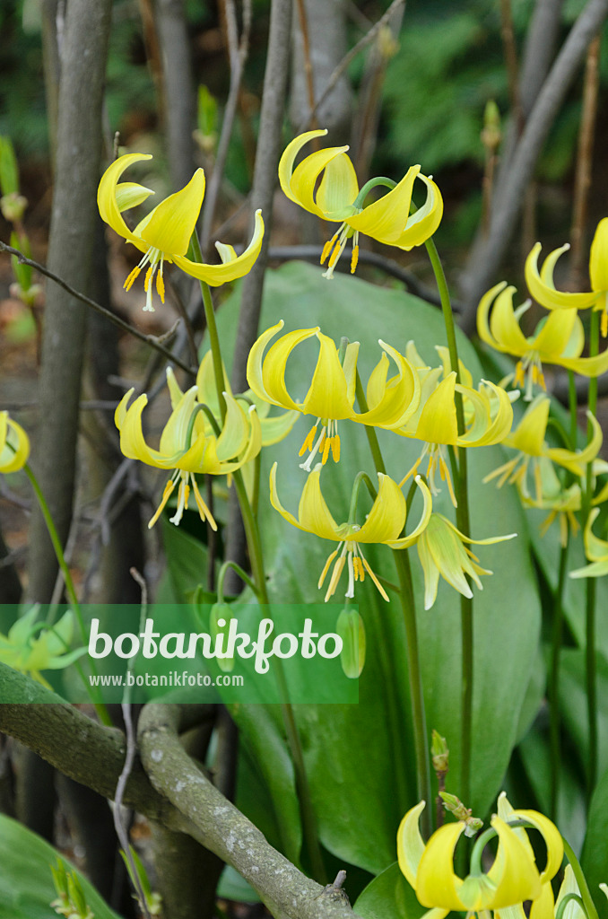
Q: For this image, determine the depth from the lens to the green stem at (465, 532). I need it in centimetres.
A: 41 centimetres
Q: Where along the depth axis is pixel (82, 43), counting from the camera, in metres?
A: 0.49 metres
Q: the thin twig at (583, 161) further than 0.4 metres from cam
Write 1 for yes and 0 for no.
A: 1
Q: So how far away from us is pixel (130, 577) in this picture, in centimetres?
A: 67 centimetres
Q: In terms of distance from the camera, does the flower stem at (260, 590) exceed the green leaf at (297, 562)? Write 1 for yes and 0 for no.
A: 0
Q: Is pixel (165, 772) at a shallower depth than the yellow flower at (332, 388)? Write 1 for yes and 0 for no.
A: 0
